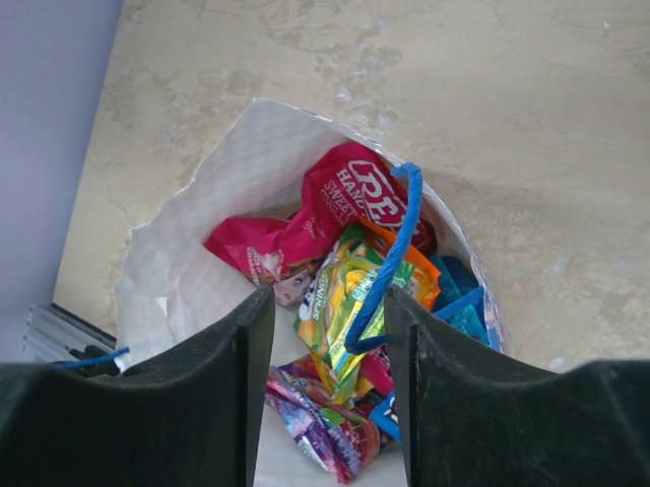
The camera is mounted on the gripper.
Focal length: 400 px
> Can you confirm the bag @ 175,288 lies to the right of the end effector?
no
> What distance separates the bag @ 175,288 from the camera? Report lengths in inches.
15.0 in
